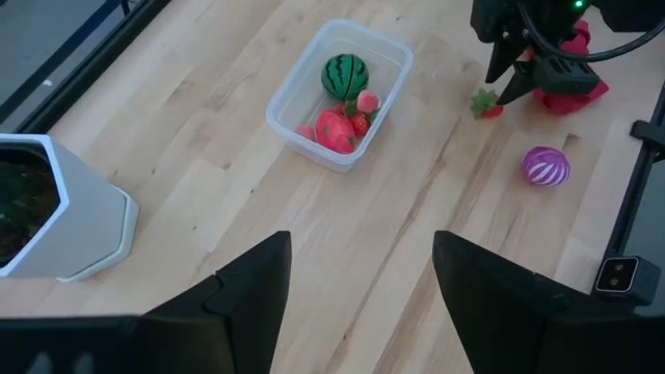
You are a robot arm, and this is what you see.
<question>Next: depth of the spot at (516, 114) minus depth of the spot at (102, 292).</question>
<answer>approx. 6.8 centimeters</answer>
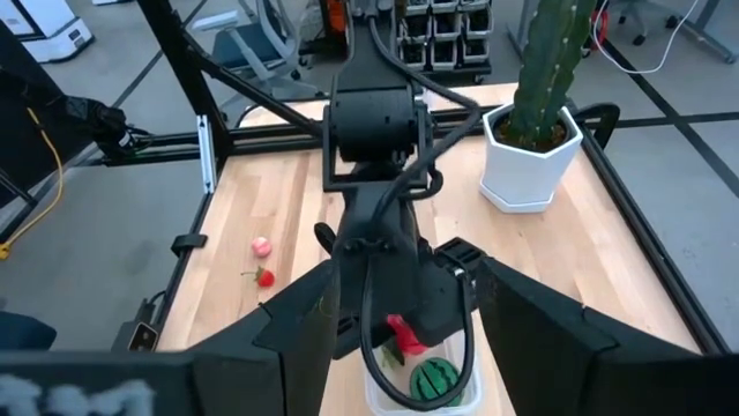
<question>Next: depth of the spot at (94, 59) minus depth of the spot at (498, 44).</question>
<answer>approx. 59.6 centimeters</answer>
